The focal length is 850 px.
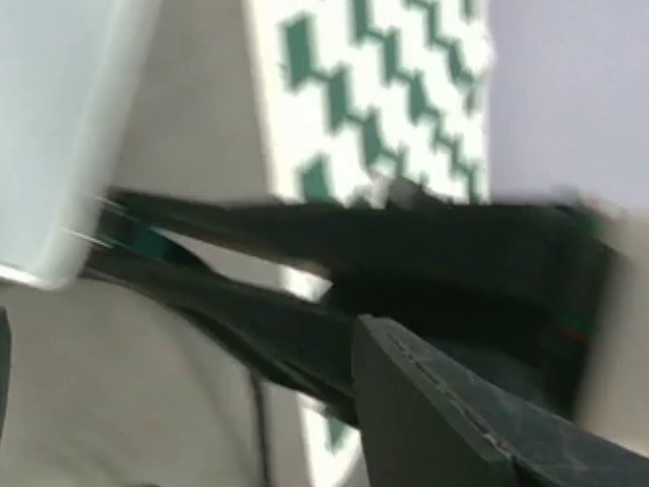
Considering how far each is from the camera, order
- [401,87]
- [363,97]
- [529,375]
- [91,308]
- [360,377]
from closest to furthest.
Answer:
1. [360,377]
2. [529,375]
3. [91,308]
4. [363,97]
5. [401,87]

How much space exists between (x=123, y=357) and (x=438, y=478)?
240 millimetres

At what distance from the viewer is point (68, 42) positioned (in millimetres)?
197

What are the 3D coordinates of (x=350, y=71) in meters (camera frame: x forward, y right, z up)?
(0.473, 0.012, 0.094)

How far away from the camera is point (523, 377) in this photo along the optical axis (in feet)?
0.654

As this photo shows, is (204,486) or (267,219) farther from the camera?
(204,486)

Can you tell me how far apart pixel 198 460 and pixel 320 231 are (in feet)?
0.652

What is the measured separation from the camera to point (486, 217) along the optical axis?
20.8 cm

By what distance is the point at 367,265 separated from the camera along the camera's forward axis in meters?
0.218

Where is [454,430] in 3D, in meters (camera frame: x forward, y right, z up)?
(0.096, 0.014, -0.020)

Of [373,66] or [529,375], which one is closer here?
[529,375]

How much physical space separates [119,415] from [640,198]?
564mm

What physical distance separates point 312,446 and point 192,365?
149mm

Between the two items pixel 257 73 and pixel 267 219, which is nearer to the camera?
pixel 267 219

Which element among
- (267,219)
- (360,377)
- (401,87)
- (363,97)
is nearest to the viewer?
(360,377)

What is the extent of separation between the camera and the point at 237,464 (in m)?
0.419

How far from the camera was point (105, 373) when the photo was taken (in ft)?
1.032

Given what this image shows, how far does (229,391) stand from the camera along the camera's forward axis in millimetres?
404

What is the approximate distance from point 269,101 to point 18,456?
0.200m

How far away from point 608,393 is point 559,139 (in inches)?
23.10

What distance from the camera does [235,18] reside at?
1.194 feet

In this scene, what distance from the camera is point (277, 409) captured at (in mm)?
449

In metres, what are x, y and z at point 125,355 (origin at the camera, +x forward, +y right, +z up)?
(0.325, -0.078, -0.044)
